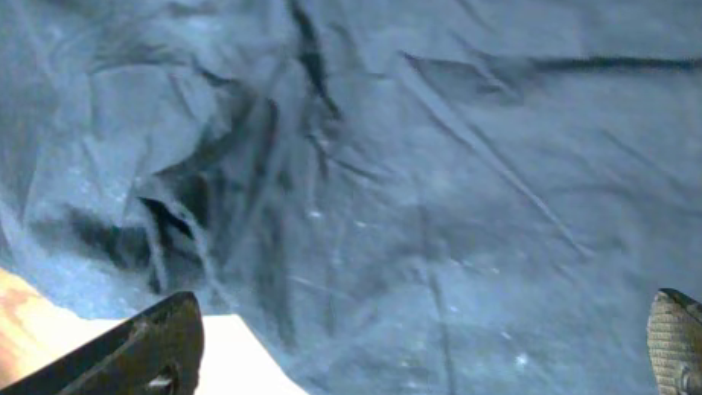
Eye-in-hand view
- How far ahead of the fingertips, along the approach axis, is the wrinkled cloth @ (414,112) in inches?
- 6.2 inches.
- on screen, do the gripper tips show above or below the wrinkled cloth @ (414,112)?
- Below.
